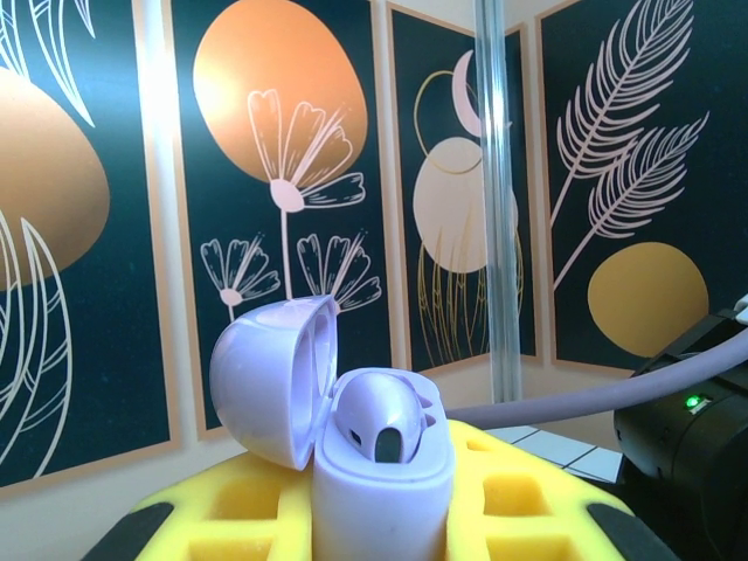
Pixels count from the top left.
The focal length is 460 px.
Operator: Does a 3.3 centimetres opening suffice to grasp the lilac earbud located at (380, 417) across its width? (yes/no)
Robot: Yes.
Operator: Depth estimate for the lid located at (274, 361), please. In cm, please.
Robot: Estimated at 6.5 centimetres.
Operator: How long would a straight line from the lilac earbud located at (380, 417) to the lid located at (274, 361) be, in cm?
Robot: Roughly 1.7 centimetres in a straight line.
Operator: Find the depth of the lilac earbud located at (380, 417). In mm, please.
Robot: 64 millimetres, roughly.
